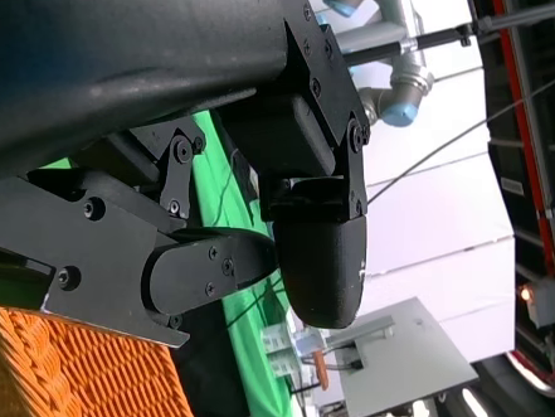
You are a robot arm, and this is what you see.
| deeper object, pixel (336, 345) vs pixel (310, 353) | Pixel (336, 345) |
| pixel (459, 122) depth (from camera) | 77.6 inches |
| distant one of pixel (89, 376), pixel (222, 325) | Pixel (222, 325) |
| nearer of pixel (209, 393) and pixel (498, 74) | Pixel (209, 393) |
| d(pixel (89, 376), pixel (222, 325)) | 21.5 inches |
